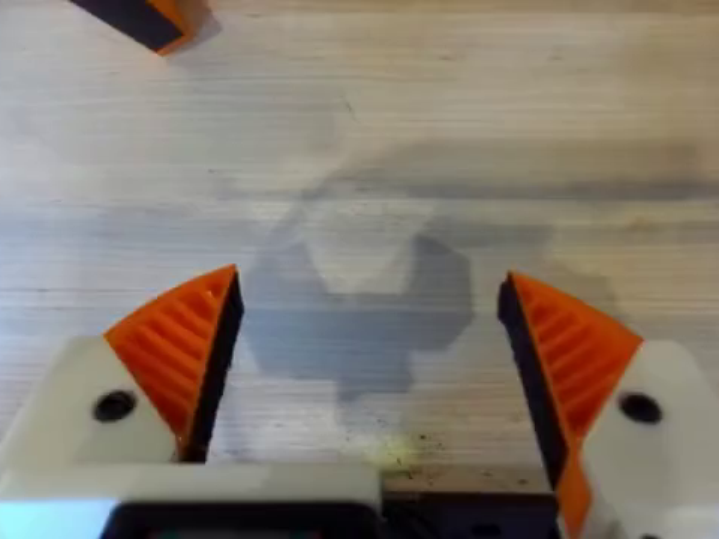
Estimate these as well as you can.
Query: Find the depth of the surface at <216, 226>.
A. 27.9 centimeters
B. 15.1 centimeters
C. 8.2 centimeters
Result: A
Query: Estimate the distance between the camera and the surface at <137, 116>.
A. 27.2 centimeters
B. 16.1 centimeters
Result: A
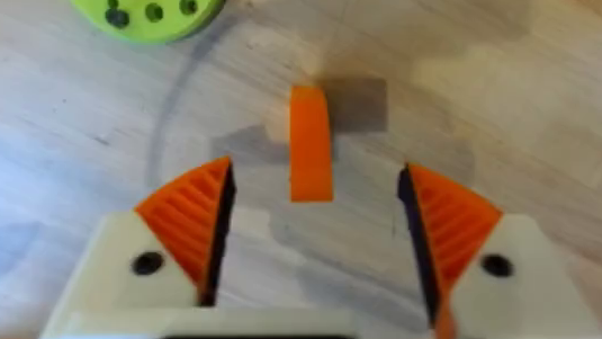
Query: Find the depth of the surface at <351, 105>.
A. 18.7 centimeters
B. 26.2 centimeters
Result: B
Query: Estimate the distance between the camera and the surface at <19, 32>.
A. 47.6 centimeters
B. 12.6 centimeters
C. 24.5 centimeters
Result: C
